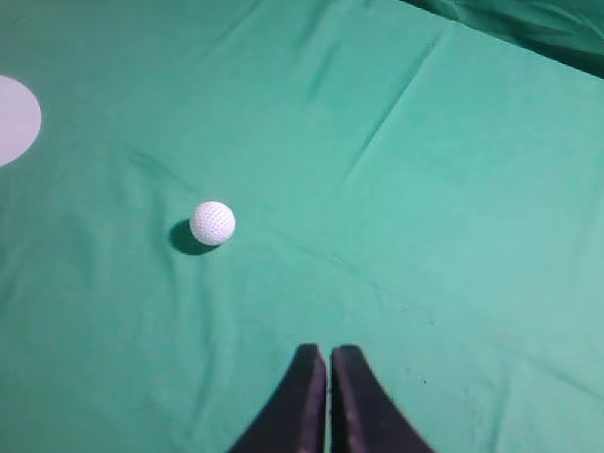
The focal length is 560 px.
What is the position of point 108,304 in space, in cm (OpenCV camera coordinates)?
(-17.1, 6.9, 51.0)

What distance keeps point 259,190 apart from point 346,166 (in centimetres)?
9.3

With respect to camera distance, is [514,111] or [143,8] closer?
[514,111]

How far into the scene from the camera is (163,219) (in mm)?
555

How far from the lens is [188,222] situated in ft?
1.811

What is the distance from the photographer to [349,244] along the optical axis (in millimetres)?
532

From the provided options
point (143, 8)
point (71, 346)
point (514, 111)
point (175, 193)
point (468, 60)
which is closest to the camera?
point (71, 346)

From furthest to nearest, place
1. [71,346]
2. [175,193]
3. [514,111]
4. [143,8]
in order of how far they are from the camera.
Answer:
[143,8], [514,111], [175,193], [71,346]

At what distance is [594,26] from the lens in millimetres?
634

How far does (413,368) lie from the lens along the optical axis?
468mm

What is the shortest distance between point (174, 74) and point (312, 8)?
197 millimetres

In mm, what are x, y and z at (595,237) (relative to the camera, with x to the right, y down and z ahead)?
(279, 10, 526)

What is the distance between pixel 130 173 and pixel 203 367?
0.224 m

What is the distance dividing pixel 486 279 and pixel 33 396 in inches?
15.63

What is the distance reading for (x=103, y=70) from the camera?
0.665m

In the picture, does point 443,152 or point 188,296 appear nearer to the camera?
point 188,296

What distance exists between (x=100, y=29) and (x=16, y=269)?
1.079 ft

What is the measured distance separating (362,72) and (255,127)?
5.70 inches

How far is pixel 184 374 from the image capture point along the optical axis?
47.4 cm

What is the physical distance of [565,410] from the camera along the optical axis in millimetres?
446

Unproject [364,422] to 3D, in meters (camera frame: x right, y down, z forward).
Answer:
(0.009, 0.029, 0.084)

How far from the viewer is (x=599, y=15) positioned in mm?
622
